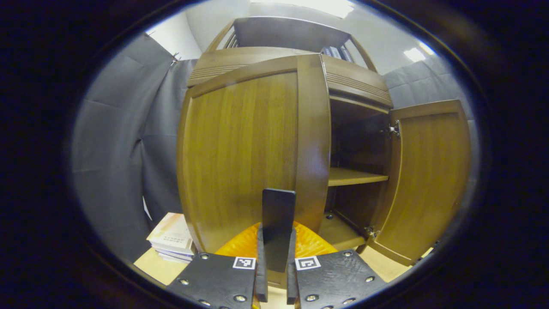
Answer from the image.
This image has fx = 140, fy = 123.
**Question:** Which of pixel (158, 171) and pixel (336, 65) is at the front, depth-wise? Reply in plain English.
**Answer:** The closer one is pixel (336, 65).

**Question:** How far is pixel (336, 65) to pixel (370, 140)? In cm, please. Reply in plain English.
**Answer:** 33 cm

**Question:** Okay, pixel (372, 71) versus pixel (370, 140): which one's closer to the camera? Reply in plain English.
**Answer:** Pixel (372, 71).

